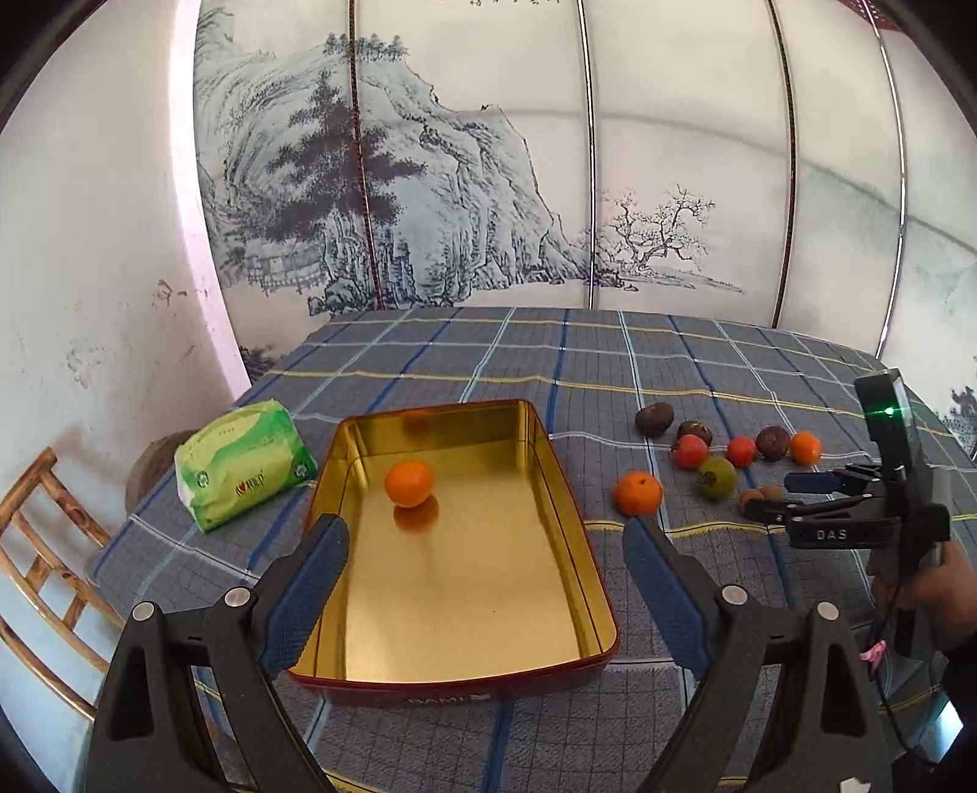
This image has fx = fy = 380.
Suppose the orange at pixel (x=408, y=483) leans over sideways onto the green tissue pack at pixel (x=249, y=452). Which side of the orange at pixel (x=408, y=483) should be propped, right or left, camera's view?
left

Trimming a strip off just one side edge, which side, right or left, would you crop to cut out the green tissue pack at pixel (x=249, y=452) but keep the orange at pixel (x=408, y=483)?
left

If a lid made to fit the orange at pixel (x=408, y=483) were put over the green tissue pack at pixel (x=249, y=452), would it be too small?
yes

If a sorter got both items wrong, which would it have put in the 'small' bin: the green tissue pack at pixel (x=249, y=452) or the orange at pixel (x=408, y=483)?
the green tissue pack

